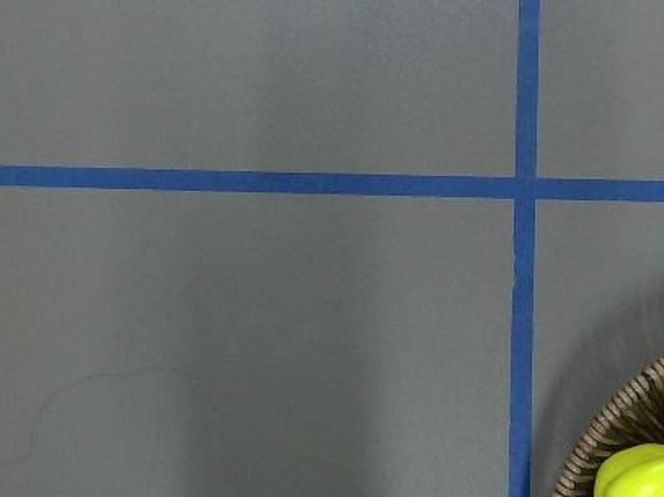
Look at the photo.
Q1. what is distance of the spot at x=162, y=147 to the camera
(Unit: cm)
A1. The spot at x=162, y=147 sits about 37.1 centimeters away.

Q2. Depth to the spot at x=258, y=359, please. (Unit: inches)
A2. Estimated at 14.4 inches.

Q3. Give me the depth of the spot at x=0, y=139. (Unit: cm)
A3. It's roughly 38.0 centimeters from the lens.

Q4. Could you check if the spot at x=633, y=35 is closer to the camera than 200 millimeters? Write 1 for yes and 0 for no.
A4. 0

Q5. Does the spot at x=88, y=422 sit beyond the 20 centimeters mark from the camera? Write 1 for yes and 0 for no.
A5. 1

